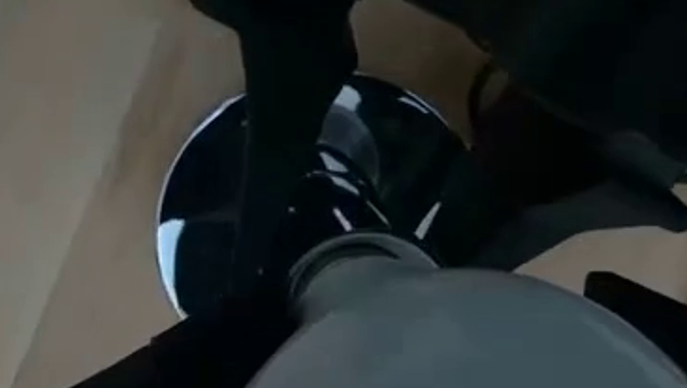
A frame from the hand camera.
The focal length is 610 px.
the spot at column 27, row 234 distance to camera (inches) ... 8
the spot at column 294, row 125/the spot at column 170, row 364 farther from lens ... spot at column 294, row 125
the spot at column 10, row 339 or the spot at column 671, row 343 farther away ... spot at column 10, row 339
